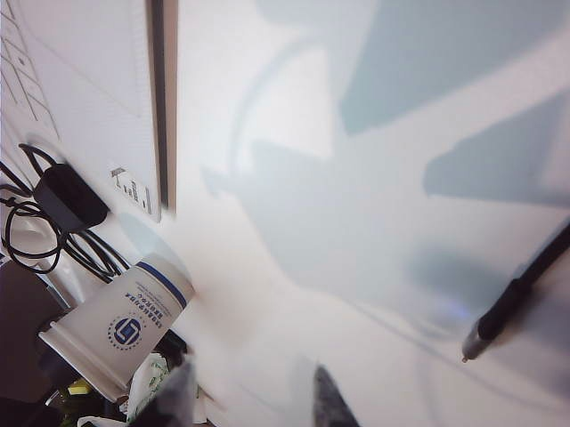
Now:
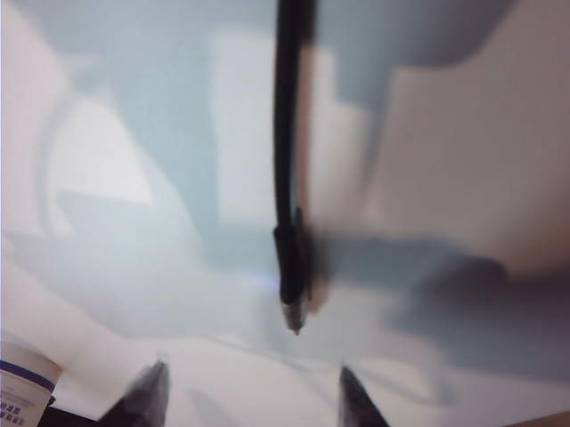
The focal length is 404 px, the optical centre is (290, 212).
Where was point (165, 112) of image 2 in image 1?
[475, 176]
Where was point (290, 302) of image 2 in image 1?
[485, 339]
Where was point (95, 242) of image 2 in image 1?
[323, 228]
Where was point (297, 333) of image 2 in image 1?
[465, 360]
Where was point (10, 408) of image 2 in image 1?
[156, 312]
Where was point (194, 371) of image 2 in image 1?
[319, 343]
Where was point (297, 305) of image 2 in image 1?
[488, 343]
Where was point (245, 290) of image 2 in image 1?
[429, 307]
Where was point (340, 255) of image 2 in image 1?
[548, 318]
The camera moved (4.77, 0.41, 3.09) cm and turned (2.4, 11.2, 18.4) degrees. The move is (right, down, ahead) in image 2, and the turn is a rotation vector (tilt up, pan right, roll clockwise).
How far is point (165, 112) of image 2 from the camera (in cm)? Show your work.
Same point in image 1: (475, 176)
Lens distortion: small
Without the rotation = (475, 176) rotated by (-2.4, -11.2, -18.4) degrees = (370, 154)
Shift in x = 370 - 165 = 205 px
Pixels from centre = 370 - 290 = 80 px
Depth = (focal length · move right - pixels from centre · move ahead) / shift = (404 · 4.77 - 80 · 3.09) / 205 = (1927.08 - 247.2) / 205 = 1679.88 / 205 = 8.2 cm
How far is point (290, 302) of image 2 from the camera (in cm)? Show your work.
Same point in image 1: (485, 339)
Lens distortion: small
Without the rotation = (485, 339) rotated by (-2.4, -11.2, -18.4) degrees = (427, 295)
Shift in x = 427 - 290 = 137 px
Pixels from centre = 427 - 290 = 137 px
Depth = (focal length · move right - pixels from centre · move ahead) / shift = (404 · 4.77 - 137 · 3.09) / 137 = (1927.08 - 423.33) / 137 = 1503.75 / 137 = 11.0 cm
